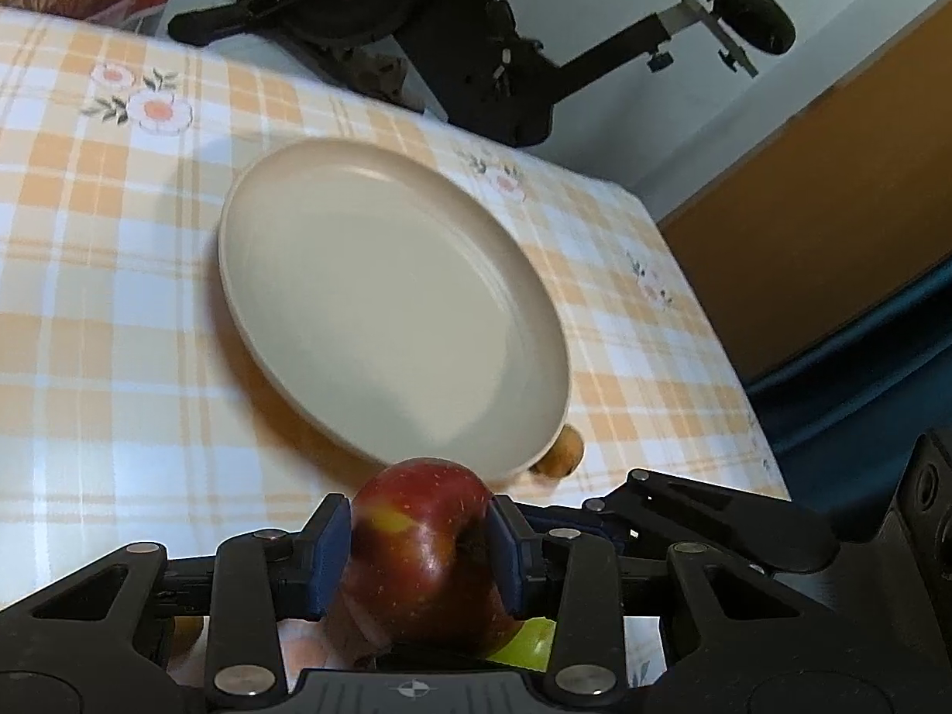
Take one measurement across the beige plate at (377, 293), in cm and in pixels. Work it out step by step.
Actual size ≈ 18.8 cm
Opposite edges: (245, 174), (544, 450)
Size in pixels = √((544 - 245)² + (450 - 174)²) = 407 px
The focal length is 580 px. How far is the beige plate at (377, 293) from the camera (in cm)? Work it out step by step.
Distance from the camera = focal length · actual size / size in pixels = 580 · 18.8 / 407 = 26.8 cm
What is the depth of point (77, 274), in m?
0.198
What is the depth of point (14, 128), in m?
0.206
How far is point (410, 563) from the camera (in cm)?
14.4
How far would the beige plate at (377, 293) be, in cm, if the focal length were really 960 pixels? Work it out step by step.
Distance from the camera = focal length · actual size / size in pixels = 960 · 18.8 / 407 = 44.3 cm
